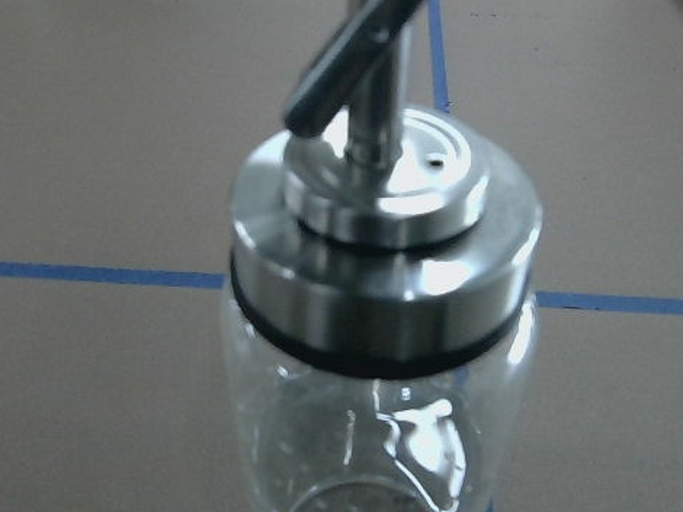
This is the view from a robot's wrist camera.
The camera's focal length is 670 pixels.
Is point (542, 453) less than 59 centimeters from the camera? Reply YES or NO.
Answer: YES
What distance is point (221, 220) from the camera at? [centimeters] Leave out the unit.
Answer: 36.1
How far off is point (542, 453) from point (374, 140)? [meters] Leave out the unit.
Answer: 0.200
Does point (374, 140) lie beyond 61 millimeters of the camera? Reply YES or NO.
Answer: YES
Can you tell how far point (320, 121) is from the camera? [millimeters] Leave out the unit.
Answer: 100
